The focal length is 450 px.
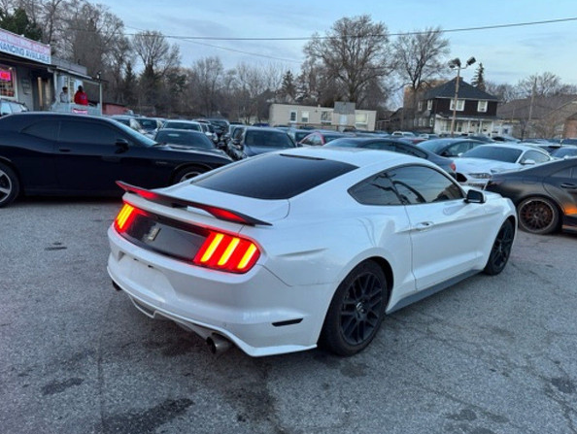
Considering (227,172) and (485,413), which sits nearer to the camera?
(485,413)

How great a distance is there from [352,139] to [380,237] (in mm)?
9604

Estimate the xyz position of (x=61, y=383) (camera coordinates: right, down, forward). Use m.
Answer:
(-1.40, 1.03, 2.78)

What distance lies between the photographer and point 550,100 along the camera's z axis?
233ft

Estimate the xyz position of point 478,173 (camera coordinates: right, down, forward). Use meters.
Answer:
(4.72, -1.08, 11.10)

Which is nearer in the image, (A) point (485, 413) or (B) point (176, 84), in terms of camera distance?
(A) point (485, 413)

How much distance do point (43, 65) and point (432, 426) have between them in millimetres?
28821

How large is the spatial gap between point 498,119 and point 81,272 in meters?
79.2

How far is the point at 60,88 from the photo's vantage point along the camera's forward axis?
1113 inches

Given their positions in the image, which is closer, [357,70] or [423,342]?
[423,342]

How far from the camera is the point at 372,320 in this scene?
11.1 ft

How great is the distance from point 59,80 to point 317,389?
3079 centimetres

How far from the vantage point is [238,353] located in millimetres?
3265

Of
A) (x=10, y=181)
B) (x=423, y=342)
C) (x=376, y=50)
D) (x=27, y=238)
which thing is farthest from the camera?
(x=376, y=50)

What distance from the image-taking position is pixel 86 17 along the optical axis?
66.9 metres

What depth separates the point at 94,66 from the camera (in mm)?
67877

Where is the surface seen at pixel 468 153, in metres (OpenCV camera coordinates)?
(5.12, -1.79, 12.70)

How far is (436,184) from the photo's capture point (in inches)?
169

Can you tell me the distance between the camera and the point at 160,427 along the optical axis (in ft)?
7.97

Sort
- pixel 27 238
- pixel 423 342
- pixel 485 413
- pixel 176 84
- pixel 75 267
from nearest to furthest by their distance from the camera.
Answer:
pixel 485 413 → pixel 423 342 → pixel 75 267 → pixel 27 238 → pixel 176 84

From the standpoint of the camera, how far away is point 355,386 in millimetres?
2913

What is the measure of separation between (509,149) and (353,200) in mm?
10693

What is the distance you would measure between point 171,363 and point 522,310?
3354 mm
